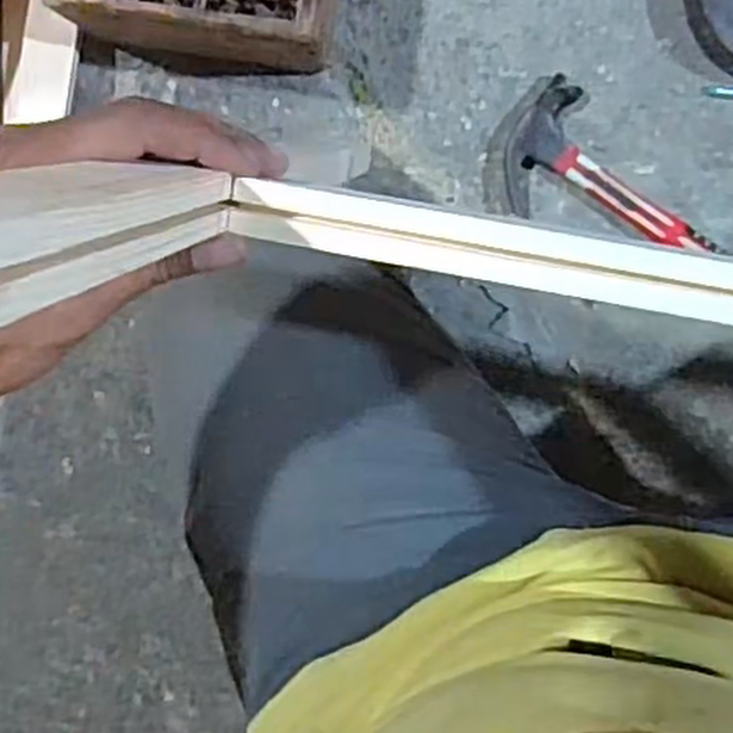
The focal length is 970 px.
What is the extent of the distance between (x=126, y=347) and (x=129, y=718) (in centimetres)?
29.1

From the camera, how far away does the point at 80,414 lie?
76.1cm

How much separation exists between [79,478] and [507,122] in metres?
0.426

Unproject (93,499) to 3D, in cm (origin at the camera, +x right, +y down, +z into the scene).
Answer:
(-20.9, 9.8, 77.3)

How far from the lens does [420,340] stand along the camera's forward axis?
1.896 feet

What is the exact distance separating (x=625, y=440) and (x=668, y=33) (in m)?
0.313

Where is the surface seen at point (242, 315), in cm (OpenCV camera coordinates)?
(-7.2, -3.3, 57.5)

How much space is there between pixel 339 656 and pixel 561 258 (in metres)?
0.236

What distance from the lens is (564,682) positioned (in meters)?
0.343

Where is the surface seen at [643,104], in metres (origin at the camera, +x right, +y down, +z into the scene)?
(0.210, -0.200, 0.704)

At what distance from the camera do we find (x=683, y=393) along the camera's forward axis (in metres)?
0.742

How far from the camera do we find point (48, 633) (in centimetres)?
79.6

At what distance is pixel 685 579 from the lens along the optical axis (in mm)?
444

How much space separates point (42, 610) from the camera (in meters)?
0.791

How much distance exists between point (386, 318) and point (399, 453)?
11.5 cm

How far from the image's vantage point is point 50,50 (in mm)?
678

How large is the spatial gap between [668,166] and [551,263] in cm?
42.4

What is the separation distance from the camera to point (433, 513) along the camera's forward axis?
0.486m
